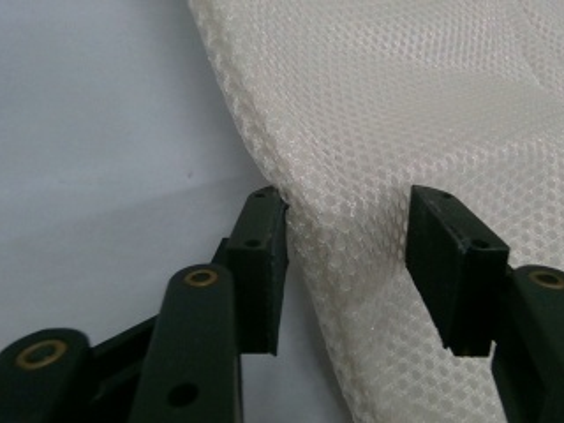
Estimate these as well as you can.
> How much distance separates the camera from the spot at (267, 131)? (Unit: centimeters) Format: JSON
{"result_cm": 10.7}
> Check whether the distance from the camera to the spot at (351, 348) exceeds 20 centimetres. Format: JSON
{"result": false}
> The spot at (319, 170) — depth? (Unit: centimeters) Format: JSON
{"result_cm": 11.2}
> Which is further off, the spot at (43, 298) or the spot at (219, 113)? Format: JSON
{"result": "spot at (219, 113)"}
